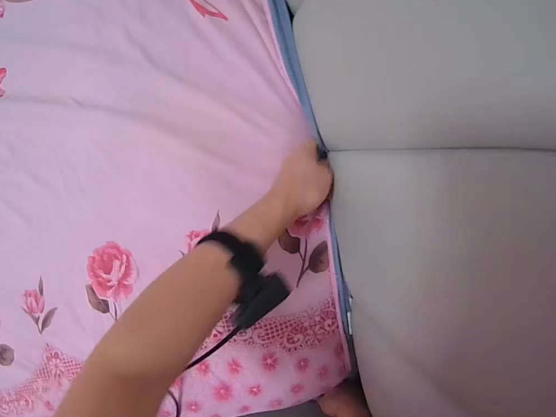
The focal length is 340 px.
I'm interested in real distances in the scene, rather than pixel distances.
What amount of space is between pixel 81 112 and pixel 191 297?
1.034ft

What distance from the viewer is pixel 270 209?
33.7 cm

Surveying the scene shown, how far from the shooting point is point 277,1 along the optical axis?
1.417 ft

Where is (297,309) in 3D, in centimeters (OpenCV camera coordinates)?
(2.8, 14.3, 46.8)

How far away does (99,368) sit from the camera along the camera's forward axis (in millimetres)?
205

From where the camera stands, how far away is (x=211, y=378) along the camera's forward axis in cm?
44.8

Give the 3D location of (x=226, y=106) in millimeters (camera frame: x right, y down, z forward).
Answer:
(-67, -136, 438)

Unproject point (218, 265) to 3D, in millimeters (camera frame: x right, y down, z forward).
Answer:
(-51, 49, 290)

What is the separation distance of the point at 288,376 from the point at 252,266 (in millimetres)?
250

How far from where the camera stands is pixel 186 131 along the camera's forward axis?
0.42 m

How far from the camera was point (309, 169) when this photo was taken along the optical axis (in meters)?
0.39

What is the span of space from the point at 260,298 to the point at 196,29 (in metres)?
0.37

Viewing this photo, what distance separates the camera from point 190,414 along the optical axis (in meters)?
0.46

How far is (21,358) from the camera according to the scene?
40.6cm

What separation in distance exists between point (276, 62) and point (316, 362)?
44.5 centimetres

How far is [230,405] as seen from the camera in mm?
468

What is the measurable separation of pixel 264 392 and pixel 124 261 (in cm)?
28.5
